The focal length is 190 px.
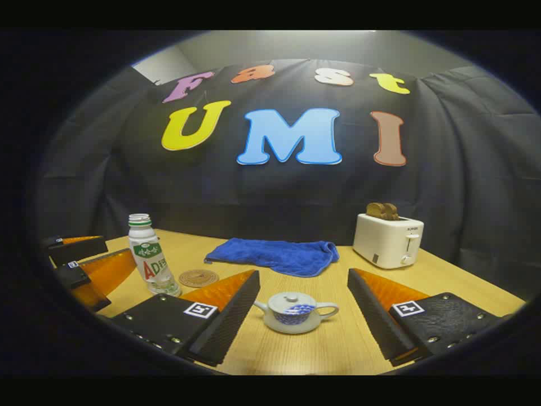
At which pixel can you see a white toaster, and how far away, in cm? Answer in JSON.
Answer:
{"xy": [386, 239], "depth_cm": 37.1}

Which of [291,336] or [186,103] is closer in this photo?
[291,336]

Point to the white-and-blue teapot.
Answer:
(296, 313)

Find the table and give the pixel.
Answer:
(326, 344)

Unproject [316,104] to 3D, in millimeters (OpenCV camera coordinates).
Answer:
(148, -394, 527)

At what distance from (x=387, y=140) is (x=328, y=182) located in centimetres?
28.6

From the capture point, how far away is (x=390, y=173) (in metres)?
0.523

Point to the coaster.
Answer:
[199, 277]

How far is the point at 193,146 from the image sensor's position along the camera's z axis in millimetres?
680

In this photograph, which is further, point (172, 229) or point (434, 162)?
point (172, 229)

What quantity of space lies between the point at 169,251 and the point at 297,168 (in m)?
0.555

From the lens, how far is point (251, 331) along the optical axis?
0.637 feet

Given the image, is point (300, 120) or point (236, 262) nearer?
point (236, 262)

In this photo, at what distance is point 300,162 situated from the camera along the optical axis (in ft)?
1.942

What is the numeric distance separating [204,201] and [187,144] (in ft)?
0.956

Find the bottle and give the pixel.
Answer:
(151,256)

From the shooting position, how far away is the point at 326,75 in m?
0.486

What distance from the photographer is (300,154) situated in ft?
1.912

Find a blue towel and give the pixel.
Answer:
(275, 255)

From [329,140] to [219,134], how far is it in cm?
41.5

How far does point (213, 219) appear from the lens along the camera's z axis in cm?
72.2

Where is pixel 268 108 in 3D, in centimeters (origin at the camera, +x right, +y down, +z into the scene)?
(-1.8, -38.8, 57.1)

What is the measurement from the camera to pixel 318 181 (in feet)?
1.961
